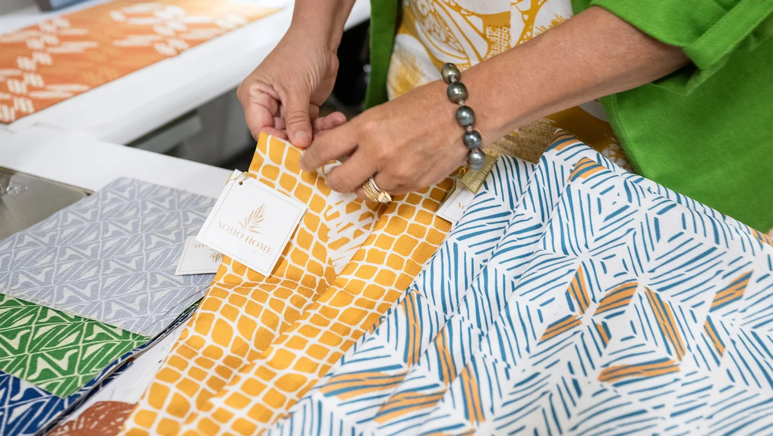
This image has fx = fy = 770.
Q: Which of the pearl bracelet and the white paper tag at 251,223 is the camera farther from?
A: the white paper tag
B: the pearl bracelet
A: A
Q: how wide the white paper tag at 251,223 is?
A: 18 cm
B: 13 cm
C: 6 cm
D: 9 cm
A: C
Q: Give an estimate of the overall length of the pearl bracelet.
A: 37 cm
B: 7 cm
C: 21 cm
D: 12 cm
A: B
